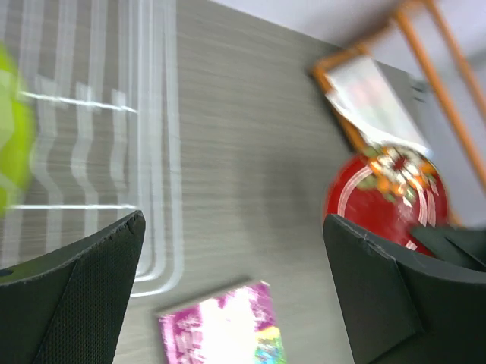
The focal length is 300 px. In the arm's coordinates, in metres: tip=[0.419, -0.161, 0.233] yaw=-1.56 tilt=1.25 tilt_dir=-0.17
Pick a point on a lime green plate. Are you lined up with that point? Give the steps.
Lime green plate: at (17, 125)
Spot straight below the gripper: (146, 254)
Gap right in the image: about -0.133 m
Gap up in the image: about 0.106 m
Image right, in the arm's axes = (cos(yaw), sin(yaw)) = (cos(-1.56), sin(-1.56)) = (0.011, -1.000)
Image up, in the arm's axes = (-sin(yaw), cos(yaw)) = (1.000, 0.011)
Move = gap right * image right + gap up * image up = -0.133 * (0.011, -1.000) + 0.106 * (1.000, 0.011) = (0.105, 0.134) m
Target = tip + move = (0.419, -0.161) + (0.105, 0.134) = (0.524, -0.027) m
Distance to move = sqrt(0.105^2 + 0.134^2) = 0.170 m
Lined up (within 0.02 m)? 0.170 >= 0.02, so no
